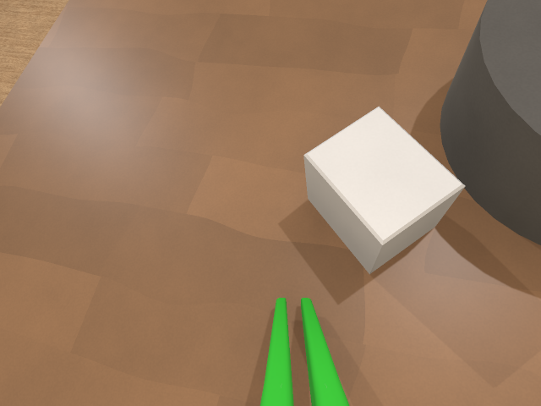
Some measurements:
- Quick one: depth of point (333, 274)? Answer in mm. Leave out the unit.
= 146
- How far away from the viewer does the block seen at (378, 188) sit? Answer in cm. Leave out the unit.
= 11.9
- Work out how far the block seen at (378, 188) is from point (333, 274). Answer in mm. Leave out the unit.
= 44
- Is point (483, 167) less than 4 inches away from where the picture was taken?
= No
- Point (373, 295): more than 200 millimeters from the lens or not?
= No
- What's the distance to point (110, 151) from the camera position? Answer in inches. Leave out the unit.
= 7.3
